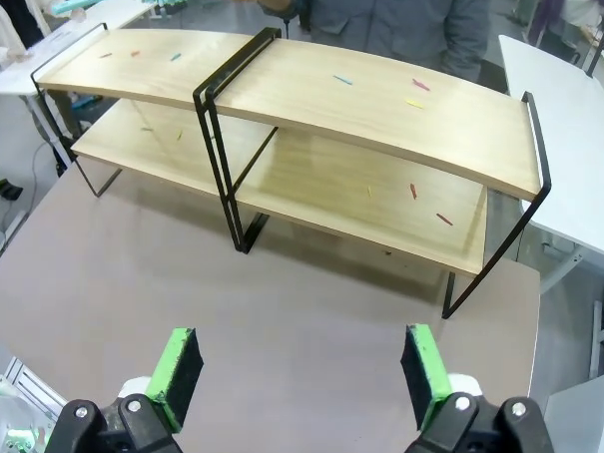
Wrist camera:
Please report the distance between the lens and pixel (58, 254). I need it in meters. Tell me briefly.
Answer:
Pixel (58, 254) has a depth from the camera of 0.685 m.
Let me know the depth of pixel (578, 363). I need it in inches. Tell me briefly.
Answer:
Looking through the camera, pixel (578, 363) is about 47.1 in away.
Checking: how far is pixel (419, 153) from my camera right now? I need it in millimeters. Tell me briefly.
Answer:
From where the picture was taken, pixel (419, 153) is about 359 mm away.
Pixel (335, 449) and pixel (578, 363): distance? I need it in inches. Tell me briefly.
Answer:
The 3D distance between pixel (335, 449) and pixel (578, 363) comes to 55.7 in.
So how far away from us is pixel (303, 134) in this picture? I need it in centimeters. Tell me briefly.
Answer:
Pixel (303, 134) appears at a camera distance of 64.6 cm.
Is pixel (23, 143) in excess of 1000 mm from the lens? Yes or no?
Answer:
yes
